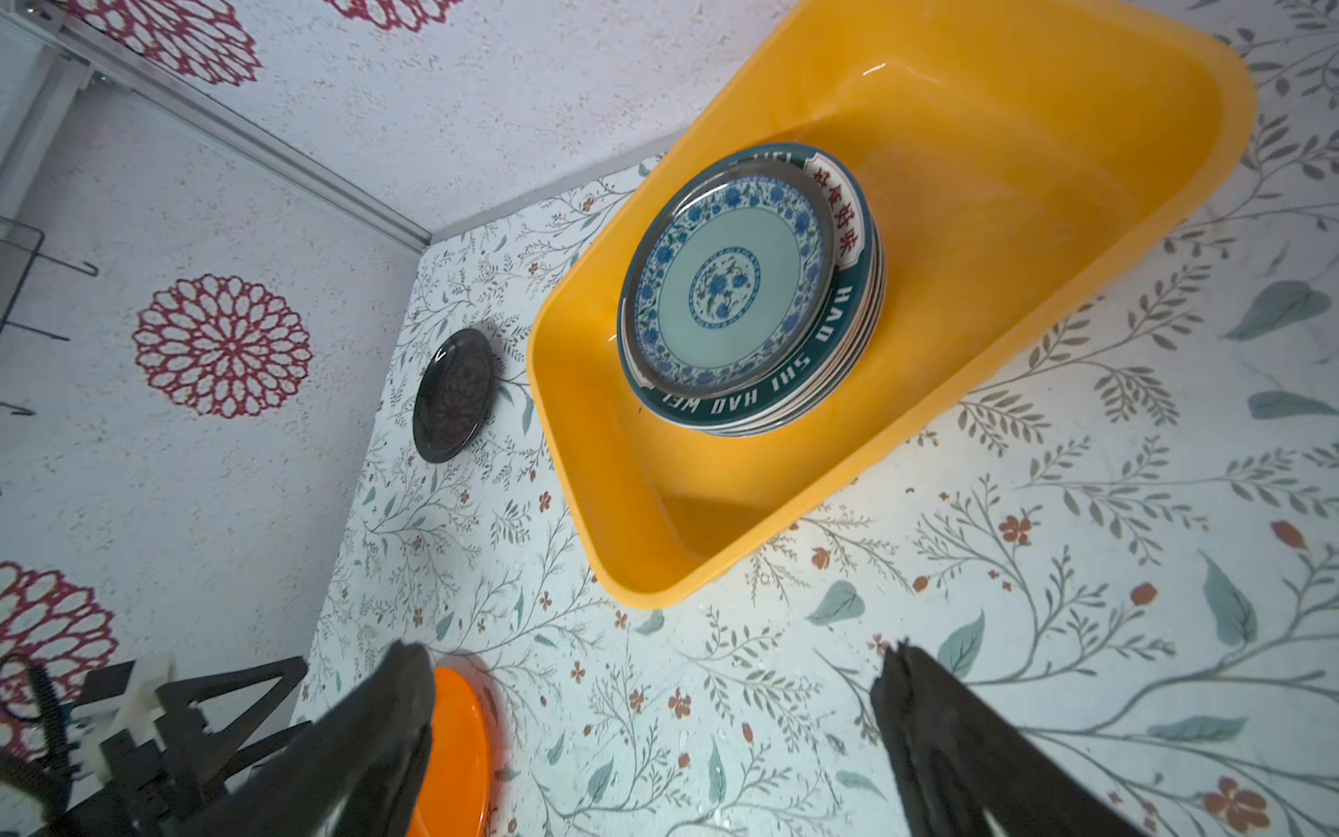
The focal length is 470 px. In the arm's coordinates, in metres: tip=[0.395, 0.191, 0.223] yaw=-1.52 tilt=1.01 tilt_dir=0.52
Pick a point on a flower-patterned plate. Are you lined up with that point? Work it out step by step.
Flower-patterned plate: at (727, 283)
Going straight down, the gripper lands at: (886, 635)
Error right in the image ~ -0.053 m
Error up in the image ~ 0.199 m
Image right, in the arm's axes = (cos(yaw), sin(yaw)) = (cos(-1.52), sin(-1.52)) = (0.051, -0.999)
Image up, in the arm's axes = (-sin(yaw), cos(yaw)) = (0.999, 0.051)
Move = error right * image right + error up * image up = -0.053 * (0.051, -0.999) + 0.199 * (0.999, 0.051) = (0.196, 0.063) m
Target = tip + move = (0.395, 0.191) + (0.196, 0.063) = (0.591, 0.254) m
Distance to move = sqrt(0.196**2 + 0.063**2) = 0.206 m
Lined up (within 0.02 m)? 0.206 >= 0.02, so no
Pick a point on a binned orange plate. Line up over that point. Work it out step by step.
Binned orange plate: at (453, 797)
Going straight down, the gripper lands at: (886, 635)
Error right in the image ~ -0.360 m
Error up in the image ~ -0.122 m
Image right, in the arm's axes = (cos(yaw), sin(yaw)) = (cos(-1.52), sin(-1.52)) = (0.051, -0.999)
Image up, in the arm's axes = (-sin(yaw), cos(yaw)) = (0.999, 0.051)
Move = error right * image right + error up * image up = -0.360 * (0.051, -0.999) + (-0.122) * (0.999, 0.051) = (-0.140, 0.353) m
Target = tip + move = (0.395, 0.191) + (-0.140, 0.353) = (0.255, 0.544) m
Distance to move = sqrt((-0.140)**2 + 0.353**2) = 0.380 m
Lined up before moving (within 0.02 m)? 0.380 >= 0.02, so no
